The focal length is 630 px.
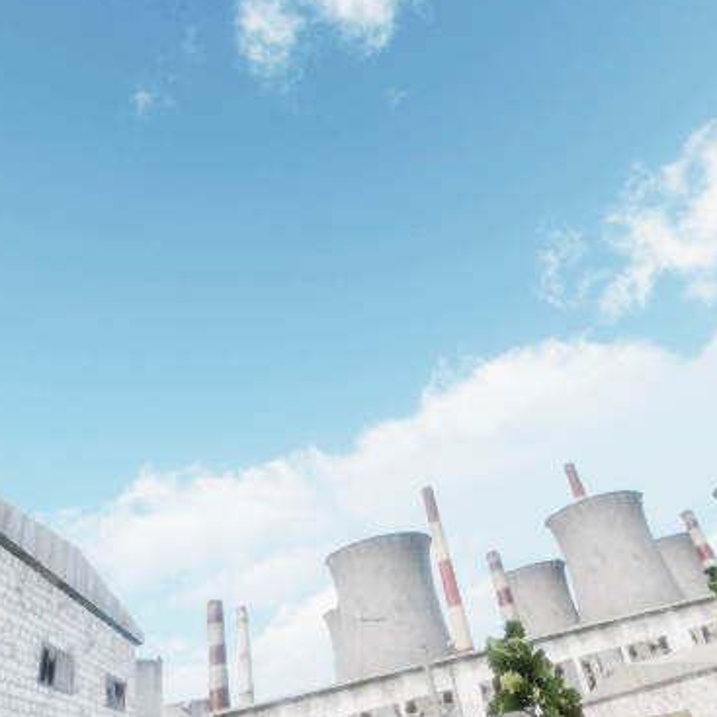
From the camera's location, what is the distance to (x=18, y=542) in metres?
16.4

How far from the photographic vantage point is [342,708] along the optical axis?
46710 millimetres

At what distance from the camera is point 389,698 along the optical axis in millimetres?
47106

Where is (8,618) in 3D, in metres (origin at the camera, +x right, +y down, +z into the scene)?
(-8.21, 6.11, 16.25)

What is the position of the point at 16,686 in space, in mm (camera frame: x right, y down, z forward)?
(-8024, 7759, 16362)

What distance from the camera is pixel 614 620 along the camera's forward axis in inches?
1979

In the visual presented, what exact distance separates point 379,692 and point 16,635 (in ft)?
120

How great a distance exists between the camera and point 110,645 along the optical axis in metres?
24.4

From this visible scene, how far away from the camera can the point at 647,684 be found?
21.8 m

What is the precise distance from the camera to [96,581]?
22404 mm

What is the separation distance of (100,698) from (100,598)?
327 centimetres

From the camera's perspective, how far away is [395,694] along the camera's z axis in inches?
1860

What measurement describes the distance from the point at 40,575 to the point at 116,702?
10732 mm

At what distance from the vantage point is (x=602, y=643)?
49349 mm

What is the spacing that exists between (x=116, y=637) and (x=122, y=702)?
8.41ft

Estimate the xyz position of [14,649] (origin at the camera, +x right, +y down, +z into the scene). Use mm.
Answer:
(-8137, 6924, 16432)

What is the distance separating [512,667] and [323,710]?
63.1ft

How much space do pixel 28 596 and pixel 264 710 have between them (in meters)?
34.5
